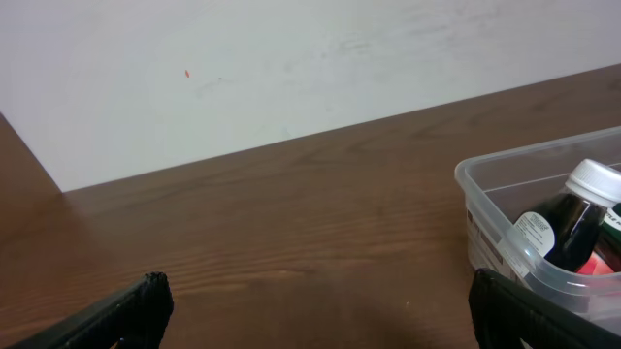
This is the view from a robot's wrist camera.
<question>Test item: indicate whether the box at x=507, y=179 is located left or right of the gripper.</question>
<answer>Pretty sure it's right.</answer>
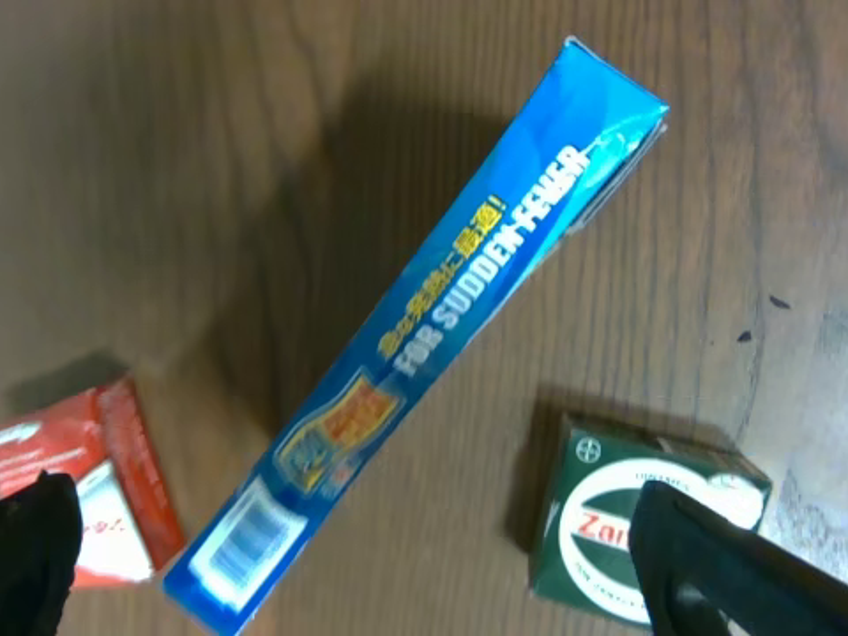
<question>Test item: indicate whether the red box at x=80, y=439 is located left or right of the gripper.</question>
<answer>Pretty sure it's left.</answer>
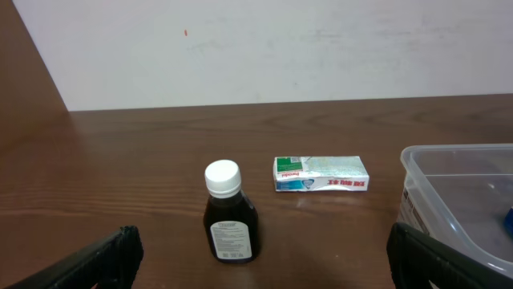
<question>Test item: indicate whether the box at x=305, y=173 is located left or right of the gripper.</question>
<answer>Pretty sure it's right.</answer>
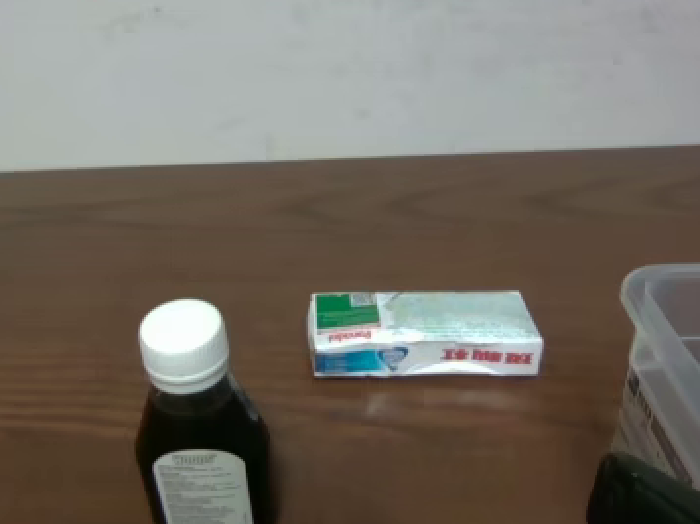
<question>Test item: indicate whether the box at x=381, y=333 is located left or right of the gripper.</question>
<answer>Pretty sure it's right.</answer>
